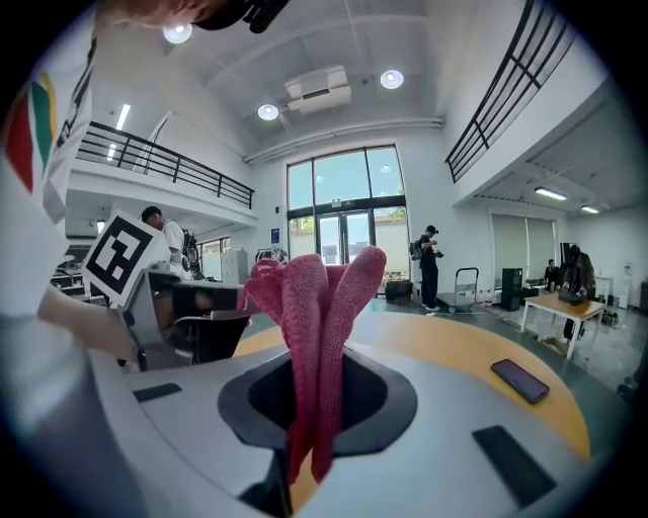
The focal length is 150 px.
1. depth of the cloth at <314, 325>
0.3 feet
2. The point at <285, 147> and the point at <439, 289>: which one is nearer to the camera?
the point at <439, 289>
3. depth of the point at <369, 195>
13.1 feet
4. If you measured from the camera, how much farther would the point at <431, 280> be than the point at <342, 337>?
9.1 feet
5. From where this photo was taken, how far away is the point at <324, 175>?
14.1 feet
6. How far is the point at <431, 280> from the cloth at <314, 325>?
12.0 feet
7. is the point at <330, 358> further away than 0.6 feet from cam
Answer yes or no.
no
